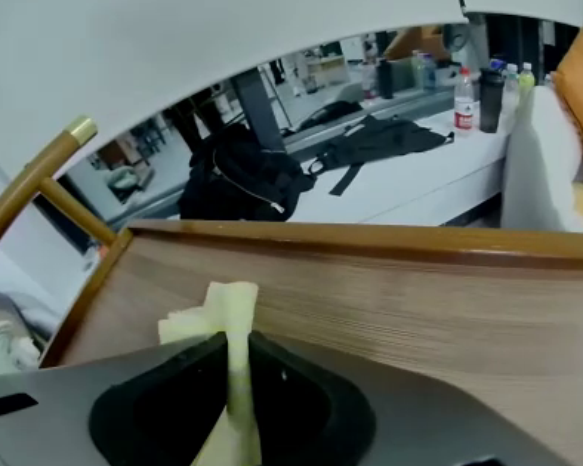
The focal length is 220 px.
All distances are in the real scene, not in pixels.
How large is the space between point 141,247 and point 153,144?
459.5 cm

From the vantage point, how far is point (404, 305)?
3.73 inches

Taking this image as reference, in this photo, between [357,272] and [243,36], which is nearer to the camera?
[357,272]

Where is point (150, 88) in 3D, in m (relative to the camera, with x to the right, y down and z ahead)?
(-0.346, -0.381, 0.433)

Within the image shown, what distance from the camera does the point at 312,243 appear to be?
118mm

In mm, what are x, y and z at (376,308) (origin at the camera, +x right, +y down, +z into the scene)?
(39, 33, 98)

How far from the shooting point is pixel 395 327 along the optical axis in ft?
0.298

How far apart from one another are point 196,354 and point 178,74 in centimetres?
62.6

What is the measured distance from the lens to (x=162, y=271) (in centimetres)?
16.0

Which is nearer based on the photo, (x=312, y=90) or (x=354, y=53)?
(x=312, y=90)

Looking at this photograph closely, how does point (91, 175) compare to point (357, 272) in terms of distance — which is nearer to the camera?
point (357, 272)

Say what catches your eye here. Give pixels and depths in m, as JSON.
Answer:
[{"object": "cloth", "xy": [228, 330], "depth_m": 0.101}]

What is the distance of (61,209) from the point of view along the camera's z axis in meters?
0.150

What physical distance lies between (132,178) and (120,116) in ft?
3.265

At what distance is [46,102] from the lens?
0.326 metres

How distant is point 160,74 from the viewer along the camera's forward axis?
0.422 metres

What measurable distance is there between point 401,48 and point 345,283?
161.9 cm

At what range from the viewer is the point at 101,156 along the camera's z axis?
252.8 cm
